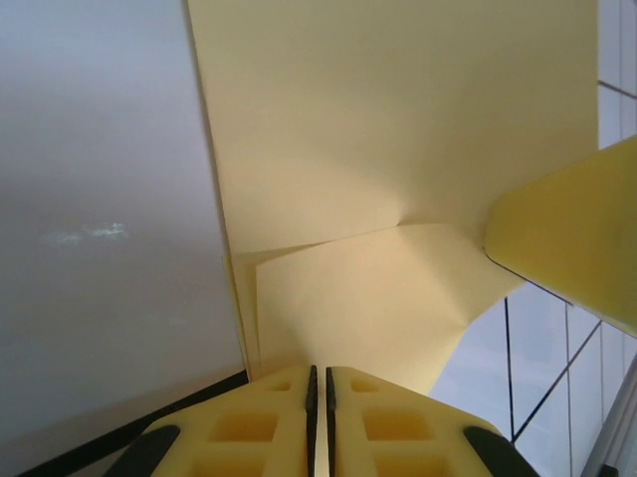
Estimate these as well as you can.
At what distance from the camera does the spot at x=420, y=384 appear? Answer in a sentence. The distance from the camera to the spot at x=420, y=384 comes out to 13.2 centimeters.
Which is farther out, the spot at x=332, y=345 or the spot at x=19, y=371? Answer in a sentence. Between the spot at x=332, y=345 and the spot at x=19, y=371, the greater distance from the camera belongs to the spot at x=332, y=345.
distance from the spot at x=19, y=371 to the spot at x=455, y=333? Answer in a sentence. The spot at x=19, y=371 and the spot at x=455, y=333 sit about 12.4 centimeters from each other.
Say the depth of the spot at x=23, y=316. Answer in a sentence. Looking through the camera, the spot at x=23, y=316 is about 6.1 centimeters away.
